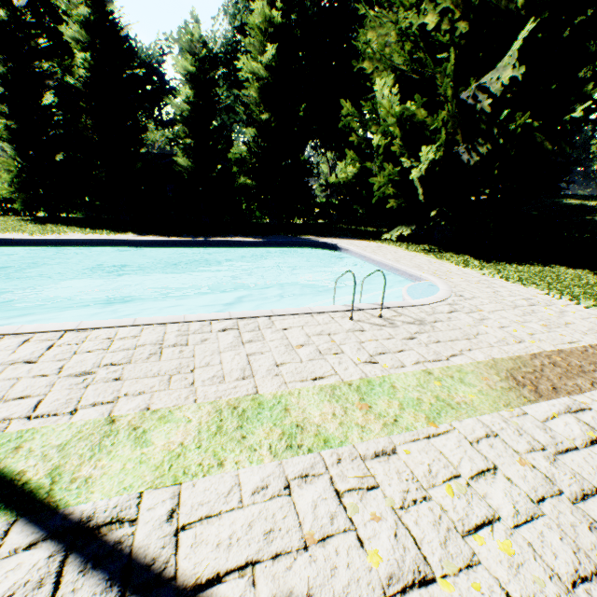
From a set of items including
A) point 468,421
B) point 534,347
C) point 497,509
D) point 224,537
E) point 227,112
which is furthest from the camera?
point 227,112

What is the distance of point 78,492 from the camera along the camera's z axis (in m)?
2.36

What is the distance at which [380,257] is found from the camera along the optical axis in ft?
40.8

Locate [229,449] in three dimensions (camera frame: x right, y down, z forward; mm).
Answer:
(-660, 1430, 2834)

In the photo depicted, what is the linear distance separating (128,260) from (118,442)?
13065 millimetres

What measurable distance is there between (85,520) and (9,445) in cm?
128

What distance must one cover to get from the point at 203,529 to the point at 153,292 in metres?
13.9

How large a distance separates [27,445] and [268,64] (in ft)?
74.2

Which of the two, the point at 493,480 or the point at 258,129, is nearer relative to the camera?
the point at 493,480

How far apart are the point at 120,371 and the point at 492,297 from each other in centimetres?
866

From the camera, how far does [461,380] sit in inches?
164

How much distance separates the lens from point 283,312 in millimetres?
6102

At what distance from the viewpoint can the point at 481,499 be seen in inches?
97.5

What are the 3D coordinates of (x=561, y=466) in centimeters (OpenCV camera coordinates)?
(249, 160, 284)

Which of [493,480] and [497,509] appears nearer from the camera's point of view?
[497,509]

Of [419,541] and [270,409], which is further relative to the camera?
[270,409]

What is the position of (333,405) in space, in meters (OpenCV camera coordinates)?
(0.41, 1.26, 3.51)

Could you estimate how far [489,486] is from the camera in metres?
2.60

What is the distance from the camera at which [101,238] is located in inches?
526

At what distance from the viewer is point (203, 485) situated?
246 cm

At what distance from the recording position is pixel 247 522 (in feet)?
7.23

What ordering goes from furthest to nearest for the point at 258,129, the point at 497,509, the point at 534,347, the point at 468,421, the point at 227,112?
1. the point at 227,112
2. the point at 258,129
3. the point at 534,347
4. the point at 468,421
5. the point at 497,509

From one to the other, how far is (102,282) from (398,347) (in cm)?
1405
